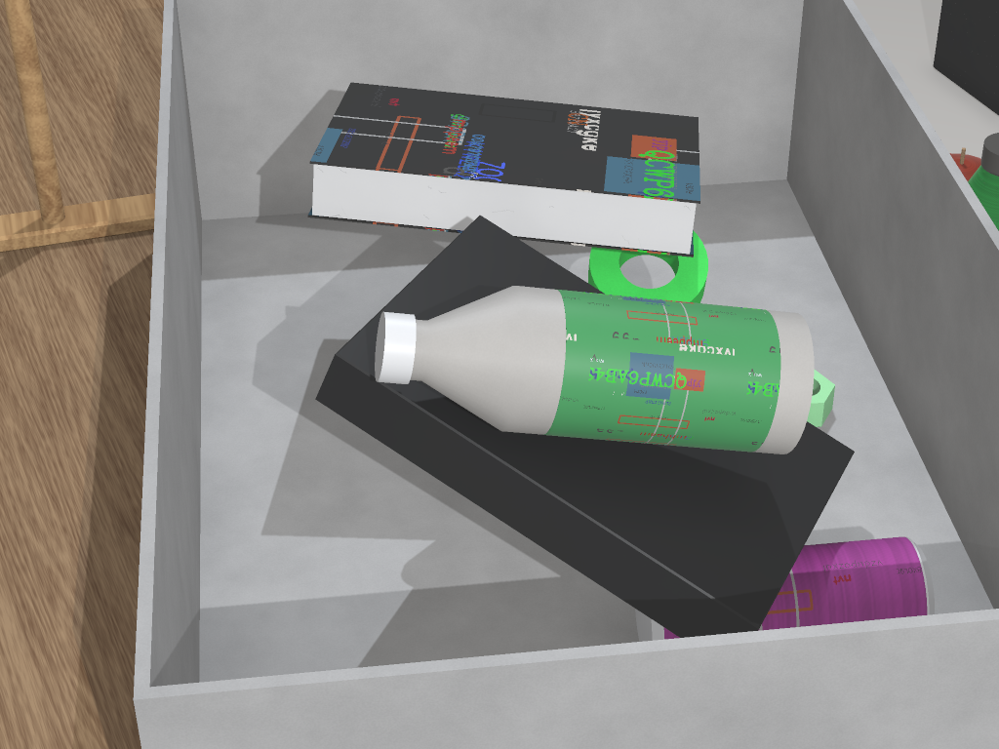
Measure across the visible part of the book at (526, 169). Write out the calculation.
True size ≈ 20.0 cm
Opposite edges: (317, 148), (700, 187)
Size in pixels = √((700 - 317)² + (187 - 148)²) = 385 px
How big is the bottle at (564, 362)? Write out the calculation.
True size ≈ 18.7 cm
Opposite edges: (375, 346), (813, 385)
Size in pixels = √((813 - 375)² + (385 - 346)²) = 440 px
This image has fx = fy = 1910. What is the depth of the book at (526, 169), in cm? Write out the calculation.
Distance = focal length · true size / size in pixels = 1910 · 20.0 / 385 = 99.2 cm
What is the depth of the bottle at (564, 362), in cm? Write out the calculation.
Distance = focal length · true size / size in pixels = 1910 · 18.7 / 440 = 81.2 cm
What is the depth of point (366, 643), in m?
0.924
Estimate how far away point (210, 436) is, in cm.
105.6
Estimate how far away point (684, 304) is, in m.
0.825
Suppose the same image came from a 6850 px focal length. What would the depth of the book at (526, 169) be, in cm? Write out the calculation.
Distance = focal length · true size / size in pixels = 6850 · 20.0 / 385 = 355.8 cm
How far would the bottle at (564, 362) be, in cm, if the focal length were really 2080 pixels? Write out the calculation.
Distance = focal length · true size / size in pixels = 2080 · 18.7 / 440 = 88.4 cm
